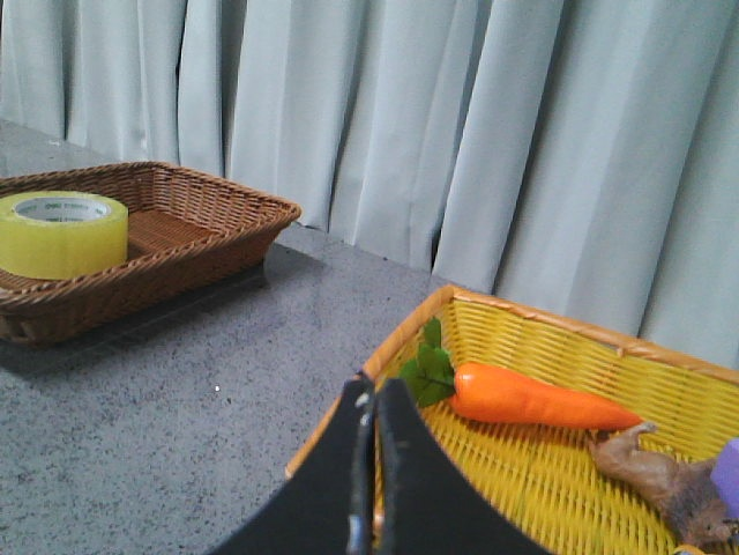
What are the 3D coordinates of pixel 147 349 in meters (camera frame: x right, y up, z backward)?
(-0.179, -0.066, -0.447)

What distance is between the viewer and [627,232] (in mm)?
584

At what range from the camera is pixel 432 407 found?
421mm

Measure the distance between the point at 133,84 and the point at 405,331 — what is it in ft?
2.216

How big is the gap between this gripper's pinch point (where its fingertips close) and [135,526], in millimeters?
247

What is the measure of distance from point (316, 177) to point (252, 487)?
1.576 ft

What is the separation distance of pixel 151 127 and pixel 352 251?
383 millimetres

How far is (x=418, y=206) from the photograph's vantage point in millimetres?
671

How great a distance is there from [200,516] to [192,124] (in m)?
0.628

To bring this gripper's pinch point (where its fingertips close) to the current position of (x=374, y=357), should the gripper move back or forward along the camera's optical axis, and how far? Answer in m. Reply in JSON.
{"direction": "forward", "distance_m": 0.248}

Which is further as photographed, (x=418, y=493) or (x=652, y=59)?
(x=652, y=59)

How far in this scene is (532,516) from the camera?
1.131 ft

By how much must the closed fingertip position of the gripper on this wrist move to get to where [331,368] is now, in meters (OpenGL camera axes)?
(-0.036, -0.053, -0.351)

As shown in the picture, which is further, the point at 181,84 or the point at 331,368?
the point at 181,84

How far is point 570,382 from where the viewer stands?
1.504 ft

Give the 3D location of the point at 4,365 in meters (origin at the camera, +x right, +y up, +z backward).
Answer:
(-0.260, -0.071, -0.401)

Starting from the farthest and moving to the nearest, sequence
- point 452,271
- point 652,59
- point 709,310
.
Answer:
point 452,271
point 709,310
point 652,59

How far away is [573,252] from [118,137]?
0.715 m

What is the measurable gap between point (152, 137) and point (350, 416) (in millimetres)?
862

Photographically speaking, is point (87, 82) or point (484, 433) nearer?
point (484, 433)

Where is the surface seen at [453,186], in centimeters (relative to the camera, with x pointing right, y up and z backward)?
(9.1, 9.1, -65.1)

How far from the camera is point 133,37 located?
0.834 meters

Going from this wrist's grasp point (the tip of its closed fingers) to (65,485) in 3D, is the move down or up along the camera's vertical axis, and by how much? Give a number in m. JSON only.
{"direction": "down", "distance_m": 0.090}

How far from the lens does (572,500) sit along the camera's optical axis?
0.362 metres

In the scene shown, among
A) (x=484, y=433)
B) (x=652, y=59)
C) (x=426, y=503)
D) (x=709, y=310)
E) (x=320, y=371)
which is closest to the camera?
(x=426, y=503)

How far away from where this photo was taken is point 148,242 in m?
0.612

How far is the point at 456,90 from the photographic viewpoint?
0.623 metres
